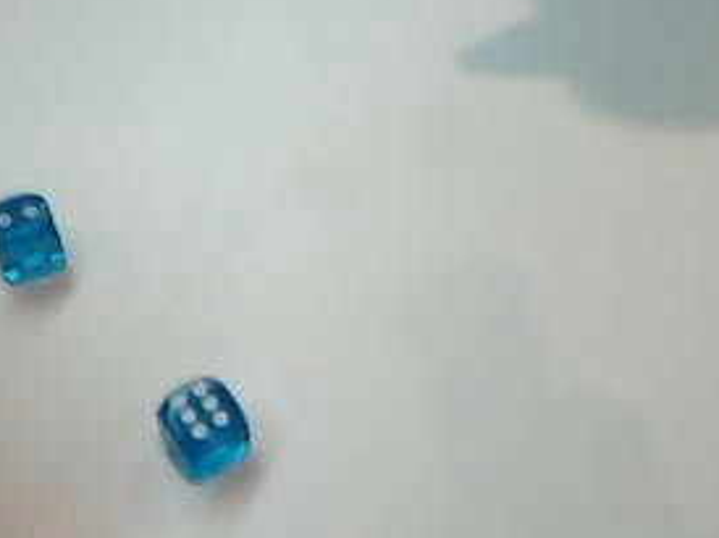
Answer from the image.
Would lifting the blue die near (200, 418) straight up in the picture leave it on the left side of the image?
yes
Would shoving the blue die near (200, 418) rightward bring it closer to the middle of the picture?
yes
